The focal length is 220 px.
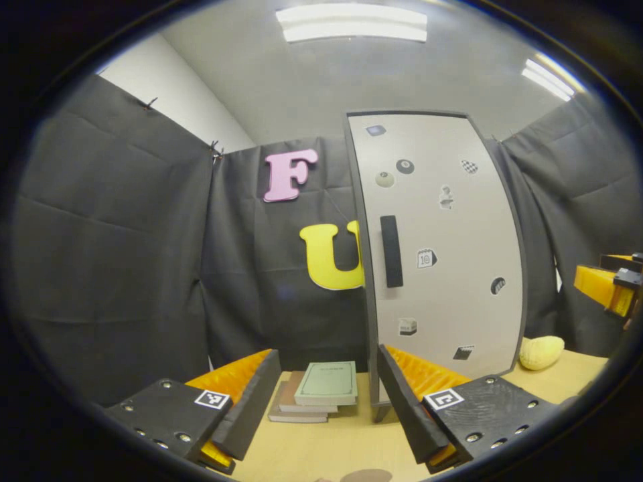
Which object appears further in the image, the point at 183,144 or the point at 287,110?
the point at 287,110

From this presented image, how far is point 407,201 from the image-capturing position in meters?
0.431

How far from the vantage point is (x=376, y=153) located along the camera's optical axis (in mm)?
471

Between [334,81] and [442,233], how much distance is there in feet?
7.289

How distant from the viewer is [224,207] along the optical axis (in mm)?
1069

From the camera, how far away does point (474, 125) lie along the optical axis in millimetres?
418

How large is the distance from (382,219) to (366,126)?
0.311m

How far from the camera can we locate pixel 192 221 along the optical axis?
97.1 cm

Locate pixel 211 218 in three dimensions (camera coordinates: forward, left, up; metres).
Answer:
(1.050, 0.596, 0.139)

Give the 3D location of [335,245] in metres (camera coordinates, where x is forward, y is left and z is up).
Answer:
(0.932, -0.063, -0.022)

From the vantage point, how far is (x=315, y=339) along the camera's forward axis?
0.838 m

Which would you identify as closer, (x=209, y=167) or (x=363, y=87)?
(x=209, y=167)

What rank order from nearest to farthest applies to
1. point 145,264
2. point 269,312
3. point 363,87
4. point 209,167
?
point 145,264 < point 269,312 < point 209,167 < point 363,87

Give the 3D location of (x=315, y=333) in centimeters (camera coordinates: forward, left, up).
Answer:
(84.4, 3.0, -45.0)

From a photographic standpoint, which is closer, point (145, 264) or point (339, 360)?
point (145, 264)

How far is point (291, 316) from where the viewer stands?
882 millimetres

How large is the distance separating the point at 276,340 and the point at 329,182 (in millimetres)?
909

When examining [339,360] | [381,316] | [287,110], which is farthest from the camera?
[287,110]

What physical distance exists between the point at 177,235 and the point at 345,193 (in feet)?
2.805

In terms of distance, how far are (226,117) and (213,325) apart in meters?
2.359

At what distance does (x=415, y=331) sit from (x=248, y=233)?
882mm

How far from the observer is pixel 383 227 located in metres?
0.422

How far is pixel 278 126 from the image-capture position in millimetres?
2362
